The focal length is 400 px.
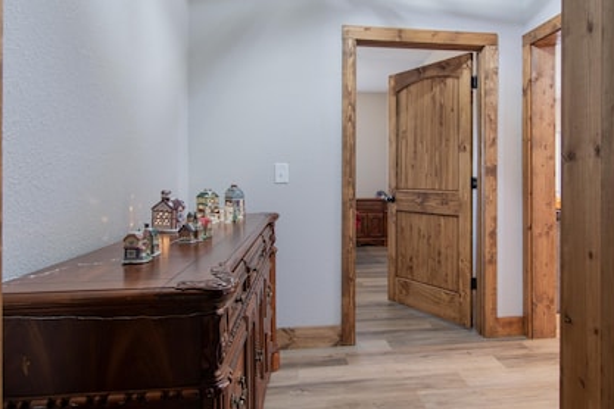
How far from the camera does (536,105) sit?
266cm

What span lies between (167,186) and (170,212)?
769mm

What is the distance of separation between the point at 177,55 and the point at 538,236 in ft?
8.75

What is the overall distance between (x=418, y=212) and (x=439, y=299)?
75 centimetres

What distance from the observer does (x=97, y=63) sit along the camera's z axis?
139cm

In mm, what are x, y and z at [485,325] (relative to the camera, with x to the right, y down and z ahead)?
(1286, 866, 2811)

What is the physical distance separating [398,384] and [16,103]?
6.79 feet

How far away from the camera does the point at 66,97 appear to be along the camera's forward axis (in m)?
1.21

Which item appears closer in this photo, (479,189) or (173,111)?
(173,111)

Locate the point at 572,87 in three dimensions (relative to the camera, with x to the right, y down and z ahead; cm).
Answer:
(44, -20, 62)

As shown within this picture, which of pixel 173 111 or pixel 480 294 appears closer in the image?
pixel 173 111

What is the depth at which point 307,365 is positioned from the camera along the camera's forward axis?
2.48 meters

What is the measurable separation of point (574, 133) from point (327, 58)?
226cm

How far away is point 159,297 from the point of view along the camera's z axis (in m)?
0.80

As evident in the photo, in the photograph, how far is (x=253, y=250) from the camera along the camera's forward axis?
149 centimetres

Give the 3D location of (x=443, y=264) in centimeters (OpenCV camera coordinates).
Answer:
(113, 48, 321)

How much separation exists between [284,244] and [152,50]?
140cm

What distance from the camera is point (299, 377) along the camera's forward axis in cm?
234

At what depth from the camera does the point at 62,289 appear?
84 centimetres

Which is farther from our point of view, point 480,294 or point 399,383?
point 480,294

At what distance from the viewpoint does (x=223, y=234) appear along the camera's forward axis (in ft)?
5.43

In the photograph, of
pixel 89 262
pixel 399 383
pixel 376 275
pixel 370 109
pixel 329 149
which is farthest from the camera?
pixel 370 109

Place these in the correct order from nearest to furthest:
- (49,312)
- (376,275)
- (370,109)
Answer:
(49,312), (376,275), (370,109)
